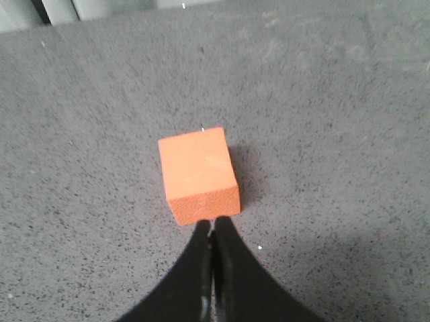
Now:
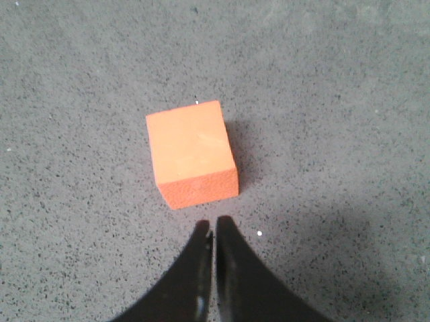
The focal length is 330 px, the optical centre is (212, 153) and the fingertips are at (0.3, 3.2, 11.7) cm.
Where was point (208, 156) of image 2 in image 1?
[213, 175]
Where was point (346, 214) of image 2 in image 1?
[339, 230]
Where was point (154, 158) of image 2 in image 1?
[165, 177]
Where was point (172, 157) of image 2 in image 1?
[181, 176]
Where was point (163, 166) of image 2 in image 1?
[173, 183]
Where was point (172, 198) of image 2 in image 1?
[180, 214]
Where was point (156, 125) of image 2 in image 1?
[167, 148]
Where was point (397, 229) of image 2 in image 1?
[386, 244]
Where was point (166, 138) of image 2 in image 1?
[176, 160]
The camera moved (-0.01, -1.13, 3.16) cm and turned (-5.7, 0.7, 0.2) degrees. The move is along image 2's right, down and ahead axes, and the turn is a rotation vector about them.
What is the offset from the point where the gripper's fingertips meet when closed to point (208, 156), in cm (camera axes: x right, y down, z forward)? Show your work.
Match in image 1: (213, 175)
Lens distortion: small
Without the rotation = (213, 175) rotated by (5.7, -0.7, -0.2) degrees = (209, 142)
Shift in y = 142 - 156 = -14 px
Pixels from centre = 142 - 153 = -11 px
Depth = (focal length * move down - pixels from centre * move ahead) / shift = (330 * (-1.13) - (-11) * 3.16) / (-14) = (-372.9 - (-34.76)) / (-14) = -338.14 / (-14) = 24.2 cm
Right of the camera = (x - centre x) * depth / focal length = (208 - 212) * 24.2 / 330 = -0.3 cm
Down from the camera = (y - centre y) * depth / focal length = (156 - 153) * 24.2 / 330 = 0.2 cm
From the fingertips = (right, down, depth) - fingertips = (-0.3, 0.2, 24.2) - (0.3, 3.2, 11.7) = (-0.6, -3.0, 12.5) cm
Between the fingers? no
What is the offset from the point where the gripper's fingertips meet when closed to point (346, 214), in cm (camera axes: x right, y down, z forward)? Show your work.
Match in image 1: (339, 230)
Lens distortion: small
Without the rotation = (339, 230) rotated by (5.7, -0.7, -0.2) degrees = (332, 195)
Shift in y = 195 - 214 = -19 px
Pixels from centre = 195 - 153 = 42 px
Depth = (focal length * move down - pixels from centre * move ahead) / shift = (330 * (-1.13) - 42 * 3.16) / (-19) = (-372.9 - 132.72) / (-19) = -505.62 / (-19) = 26.6 cm
Right of the camera = (x - centre x) * depth / focal length = (346 - 212) * 26.6 / 330 = 10.8 cm
Down from the camera = (y - centre y) * depth / focal length = (214 - 153) * 26.6 / 330 = 4.9 cm
From the fingertips = (right, down, depth) - fingertips = (10.8, 4.9, 26.6) - (0.3, 3.2, 11.7) = (10.5, 1.7, 14.9) cm
Between the fingers? no
